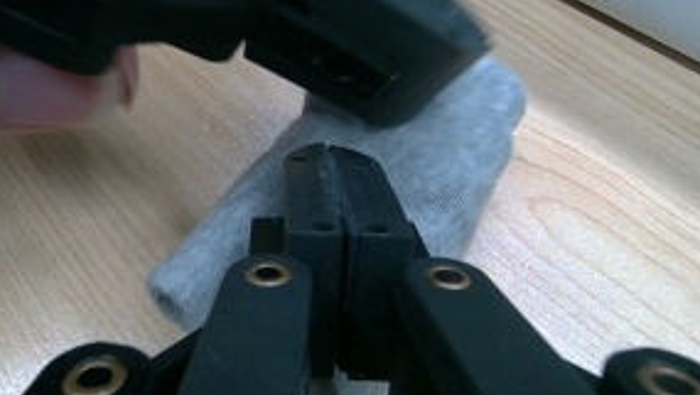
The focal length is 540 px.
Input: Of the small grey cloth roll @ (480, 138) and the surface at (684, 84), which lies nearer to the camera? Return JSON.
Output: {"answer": "small grey cloth roll @ (480, 138)"}
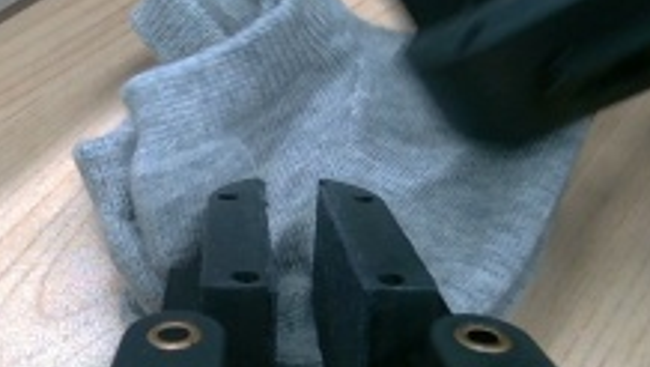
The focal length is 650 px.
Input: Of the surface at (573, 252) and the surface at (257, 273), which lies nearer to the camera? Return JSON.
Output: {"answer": "surface at (257, 273)"}
